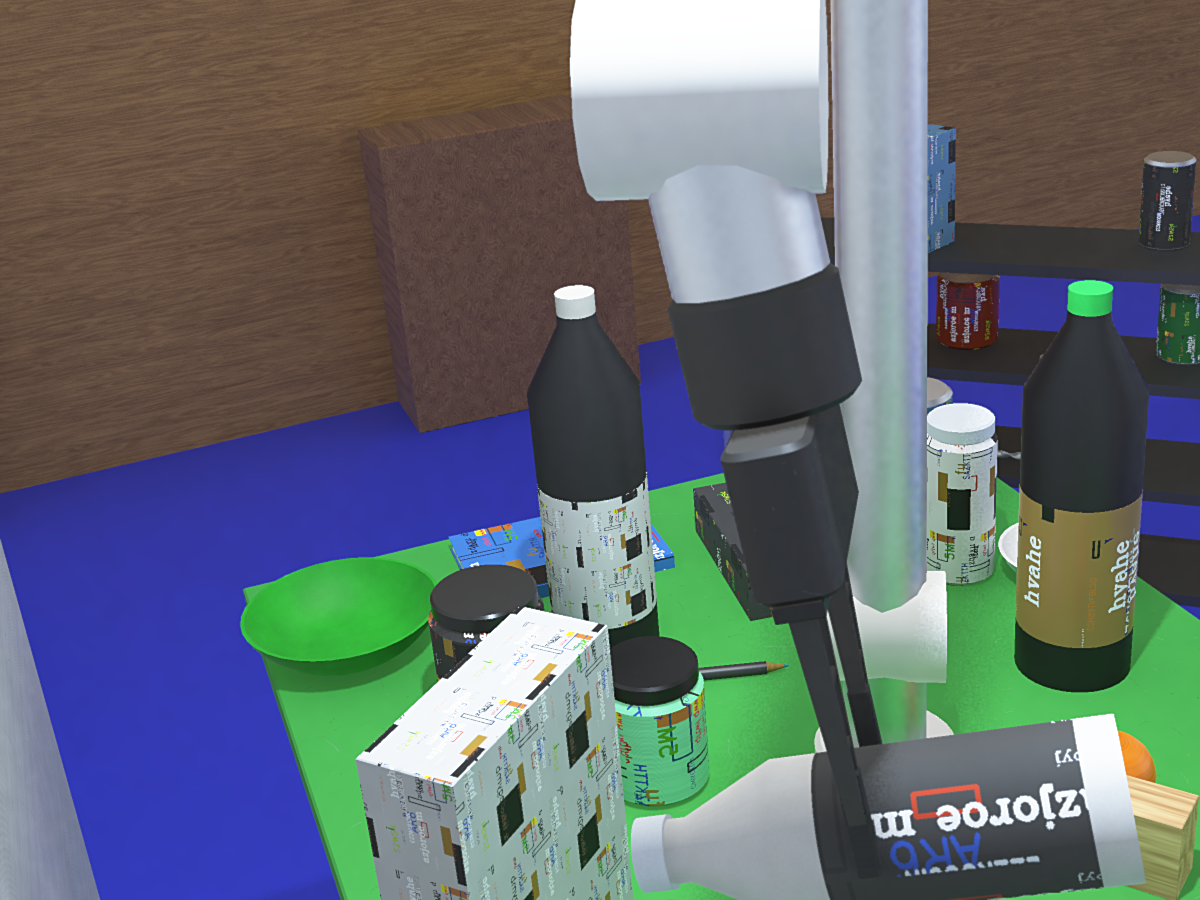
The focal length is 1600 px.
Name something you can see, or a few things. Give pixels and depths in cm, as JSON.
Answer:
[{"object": "bottle", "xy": [923, 821], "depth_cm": 59.4}]

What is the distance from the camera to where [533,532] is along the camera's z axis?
149.7 cm

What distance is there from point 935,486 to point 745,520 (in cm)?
83.0

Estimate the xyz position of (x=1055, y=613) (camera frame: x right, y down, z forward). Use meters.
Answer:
(0.341, 0.122, 1.196)

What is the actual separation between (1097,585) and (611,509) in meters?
0.367

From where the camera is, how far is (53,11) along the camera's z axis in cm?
337.4

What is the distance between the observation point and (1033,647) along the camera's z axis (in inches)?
48.17

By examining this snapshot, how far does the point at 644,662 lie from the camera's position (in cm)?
112.1

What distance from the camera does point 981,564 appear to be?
4.462ft

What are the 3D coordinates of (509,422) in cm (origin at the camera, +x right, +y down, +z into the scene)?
(-21.7, -6.6, 383.4)

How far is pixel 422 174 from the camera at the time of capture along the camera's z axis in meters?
3.576

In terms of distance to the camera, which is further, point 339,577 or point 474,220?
point 474,220

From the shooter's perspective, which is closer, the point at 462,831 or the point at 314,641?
the point at 462,831

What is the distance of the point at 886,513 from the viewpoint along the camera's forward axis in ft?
3.388

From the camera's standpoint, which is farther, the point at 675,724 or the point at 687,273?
the point at 675,724

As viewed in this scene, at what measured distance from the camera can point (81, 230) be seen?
3562mm

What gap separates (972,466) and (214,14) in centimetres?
265.3

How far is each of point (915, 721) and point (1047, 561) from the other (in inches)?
6.99
